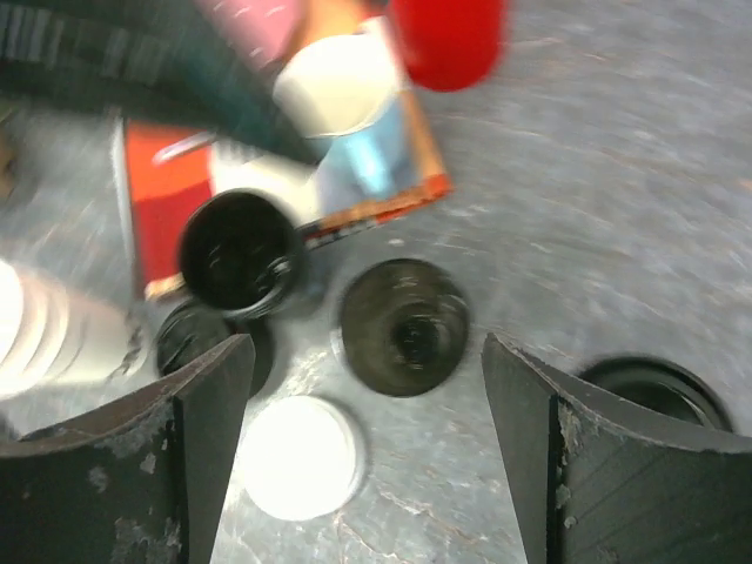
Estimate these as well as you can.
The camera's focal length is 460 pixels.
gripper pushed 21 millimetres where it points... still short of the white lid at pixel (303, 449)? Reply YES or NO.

YES

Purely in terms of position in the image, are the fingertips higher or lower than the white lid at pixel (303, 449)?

Higher

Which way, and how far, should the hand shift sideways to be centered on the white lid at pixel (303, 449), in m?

Left by 0.05 metres

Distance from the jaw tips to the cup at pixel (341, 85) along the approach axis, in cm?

Roughly 27 centimetres

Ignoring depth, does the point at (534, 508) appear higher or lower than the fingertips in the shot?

Lower

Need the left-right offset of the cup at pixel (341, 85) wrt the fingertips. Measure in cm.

Left by 2 centimetres

